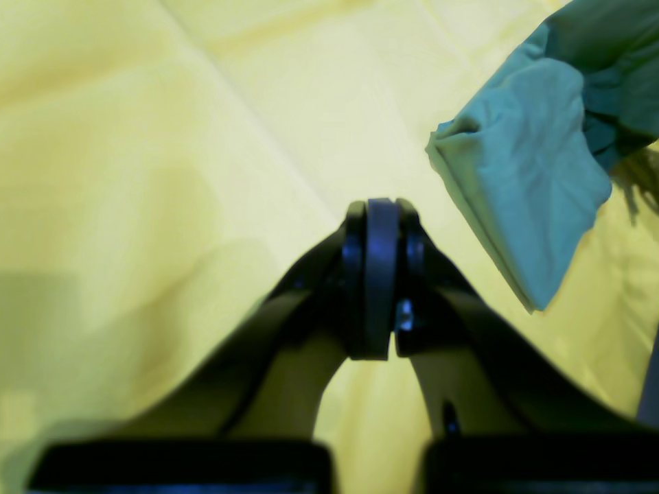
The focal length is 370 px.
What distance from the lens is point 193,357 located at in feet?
0.524

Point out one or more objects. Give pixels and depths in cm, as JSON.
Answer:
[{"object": "T-shirt", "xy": [531, 171], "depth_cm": 28.7}]

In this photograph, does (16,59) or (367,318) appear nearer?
(367,318)

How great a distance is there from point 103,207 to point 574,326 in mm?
313

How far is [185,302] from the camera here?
0.167 m

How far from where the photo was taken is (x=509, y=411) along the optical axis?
0.052 m

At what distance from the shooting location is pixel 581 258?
302 mm

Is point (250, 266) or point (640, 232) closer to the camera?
point (250, 266)

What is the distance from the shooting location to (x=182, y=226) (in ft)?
0.583

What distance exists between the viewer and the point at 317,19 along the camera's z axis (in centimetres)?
25.3

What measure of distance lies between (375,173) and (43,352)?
18.0 centimetres

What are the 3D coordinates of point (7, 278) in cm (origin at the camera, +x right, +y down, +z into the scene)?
(-11.4, 1.1, 14.7)

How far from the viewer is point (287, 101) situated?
22.4 cm

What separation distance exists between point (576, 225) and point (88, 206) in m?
0.343

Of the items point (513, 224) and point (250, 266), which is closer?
point (250, 266)

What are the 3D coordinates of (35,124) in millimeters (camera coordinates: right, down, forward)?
(-121, -51, 170)

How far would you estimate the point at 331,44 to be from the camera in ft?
0.828

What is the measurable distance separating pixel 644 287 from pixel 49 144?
0.459 m
